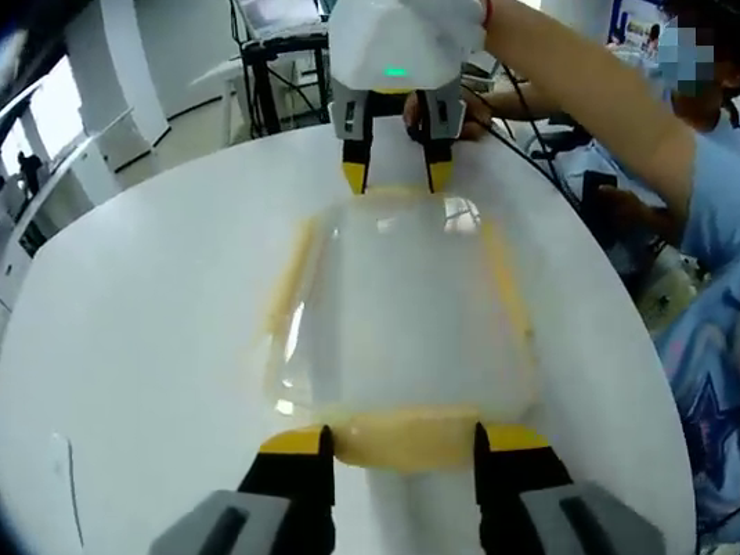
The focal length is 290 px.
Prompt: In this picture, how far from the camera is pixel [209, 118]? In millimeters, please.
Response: around 2788 mm

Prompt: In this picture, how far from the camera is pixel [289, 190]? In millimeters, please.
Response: around 305 mm

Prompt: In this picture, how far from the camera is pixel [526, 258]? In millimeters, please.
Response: around 221 mm

